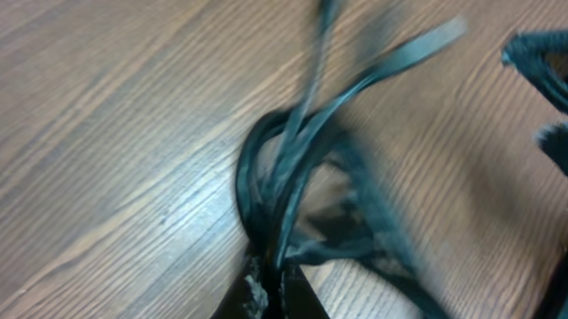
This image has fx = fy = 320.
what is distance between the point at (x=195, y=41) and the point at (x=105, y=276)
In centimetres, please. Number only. 25.1
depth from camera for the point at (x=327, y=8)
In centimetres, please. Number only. 40.0
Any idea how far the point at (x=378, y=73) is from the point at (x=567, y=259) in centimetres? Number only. 29.0
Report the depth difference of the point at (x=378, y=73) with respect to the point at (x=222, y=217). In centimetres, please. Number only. 8.1
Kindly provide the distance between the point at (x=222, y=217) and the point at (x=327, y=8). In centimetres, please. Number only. 28.4
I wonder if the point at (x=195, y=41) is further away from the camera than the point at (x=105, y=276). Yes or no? yes
